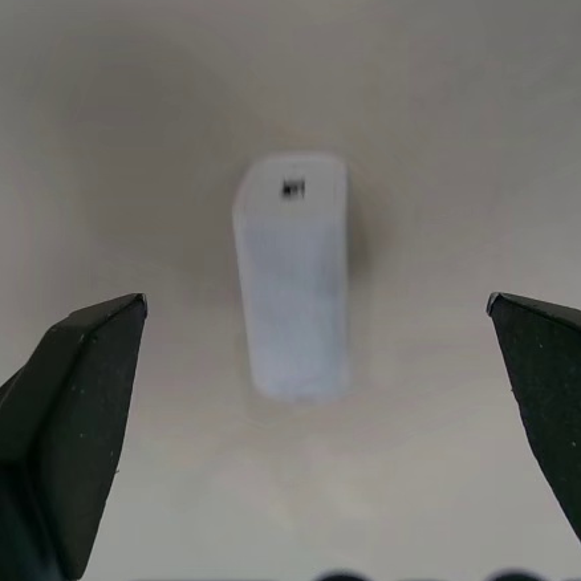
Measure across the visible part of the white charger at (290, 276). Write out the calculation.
Physical size ≈ 2.5 cm
Opposite edges: (239, 277), (347, 276)
Size in pixels = √((347 − 239)² + (277 − 276)²) = 108 px
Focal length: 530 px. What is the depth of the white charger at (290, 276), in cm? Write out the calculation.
Depth = focal length × physical size / size in pixels = 530 × 2.5 / 108 = 12.3 cm
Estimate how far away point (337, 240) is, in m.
0.118
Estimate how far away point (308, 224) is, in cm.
11.5
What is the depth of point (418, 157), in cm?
12.2
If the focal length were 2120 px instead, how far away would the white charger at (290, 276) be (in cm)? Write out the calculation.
Depth = focal length × physical size / size in pixels = 2120 × 2.5 / 108 = 49.1 cm
